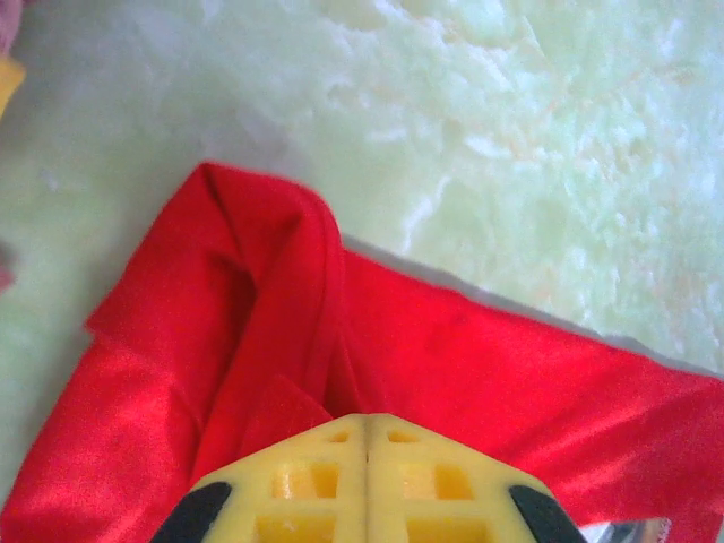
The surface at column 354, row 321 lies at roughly 177 millimetres from the camera.
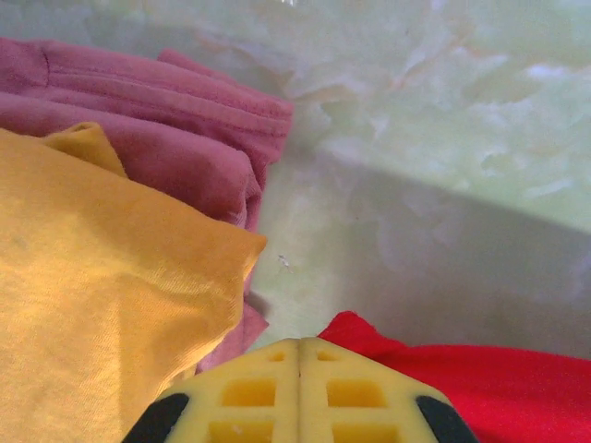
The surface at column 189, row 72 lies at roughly 125 millimetres from the camera.
